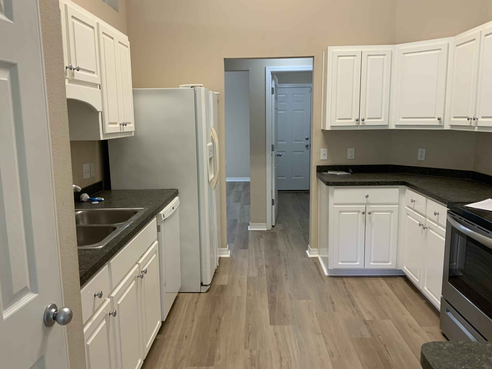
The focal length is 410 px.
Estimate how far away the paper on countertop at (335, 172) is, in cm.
420.8
